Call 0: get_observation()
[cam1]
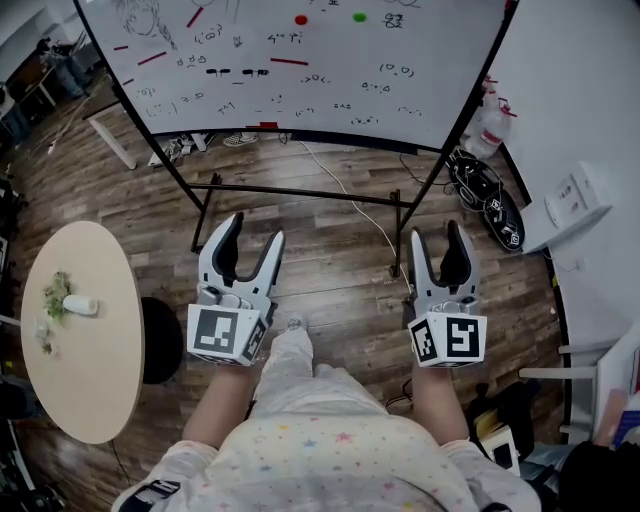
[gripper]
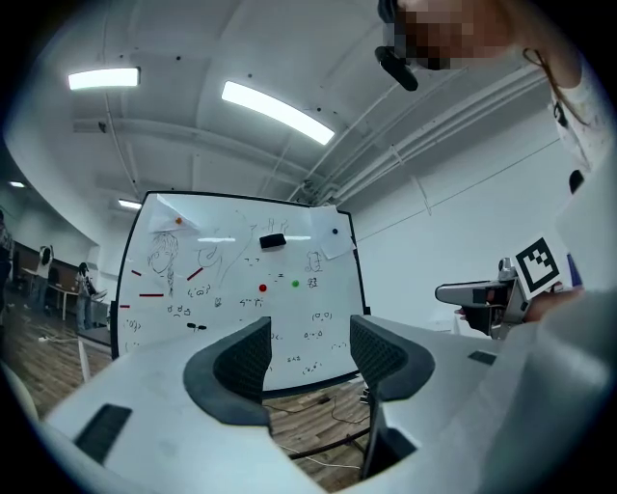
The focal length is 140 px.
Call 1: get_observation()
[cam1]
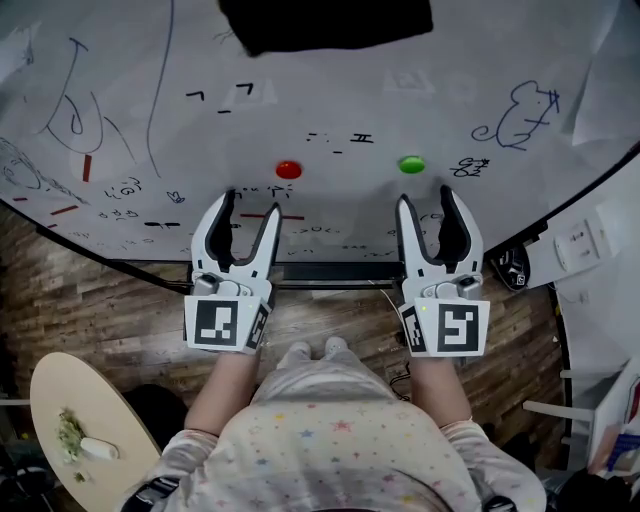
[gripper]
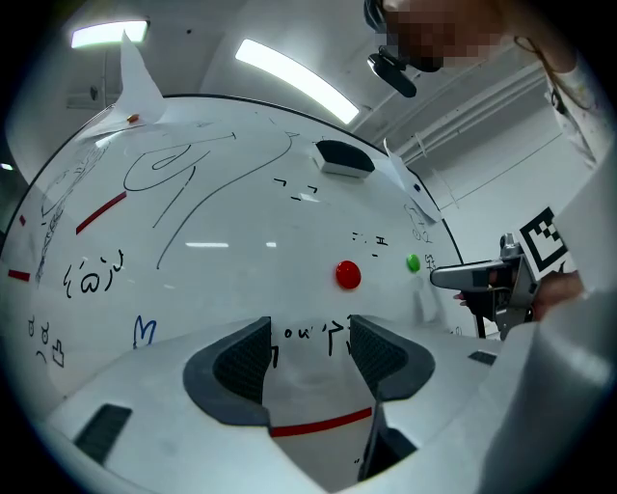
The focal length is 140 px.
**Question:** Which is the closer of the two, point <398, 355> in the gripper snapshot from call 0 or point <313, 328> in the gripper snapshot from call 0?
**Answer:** It's point <398, 355> in the gripper snapshot from call 0.

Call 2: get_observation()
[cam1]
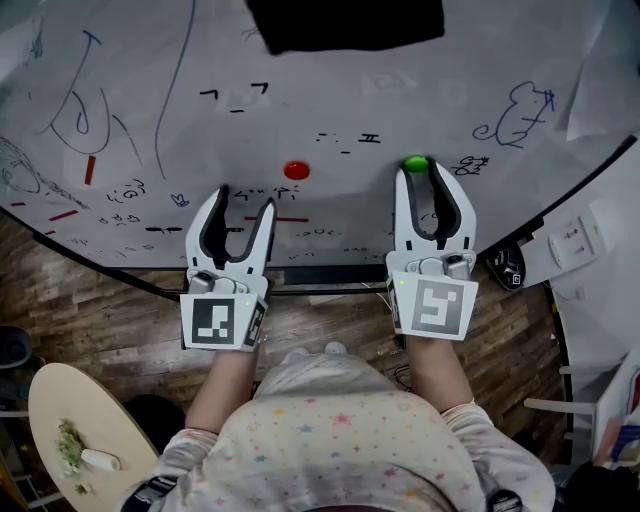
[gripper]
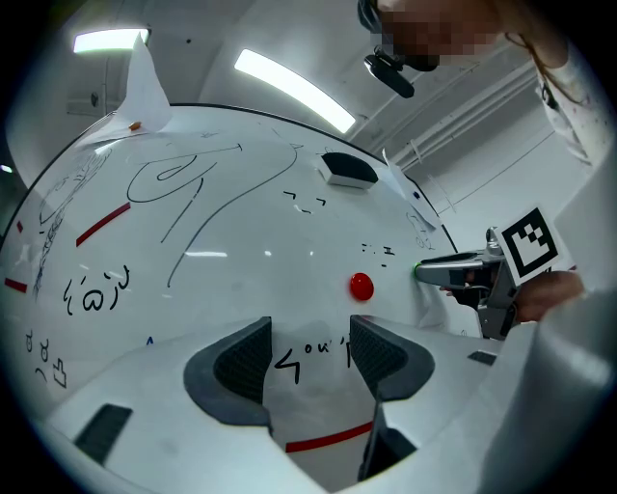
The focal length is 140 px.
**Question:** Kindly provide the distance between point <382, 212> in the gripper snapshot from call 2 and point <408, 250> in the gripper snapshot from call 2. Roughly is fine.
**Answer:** Looks like 84 millimeters.

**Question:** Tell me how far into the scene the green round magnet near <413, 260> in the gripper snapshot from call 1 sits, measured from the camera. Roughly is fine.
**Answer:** 204 millimeters.

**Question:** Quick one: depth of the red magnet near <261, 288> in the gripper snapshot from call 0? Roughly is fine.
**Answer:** The red magnet near <261, 288> in the gripper snapshot from call 0 sits about 574 millimeters away.

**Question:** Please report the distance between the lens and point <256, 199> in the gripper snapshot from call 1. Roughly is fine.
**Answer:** I'd say 151 millimeters.

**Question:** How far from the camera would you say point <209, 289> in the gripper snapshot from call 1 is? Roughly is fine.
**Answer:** It's about 98 millimeters away.

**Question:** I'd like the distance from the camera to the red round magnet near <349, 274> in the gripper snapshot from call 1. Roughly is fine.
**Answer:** Estimated at 146 millimeters.

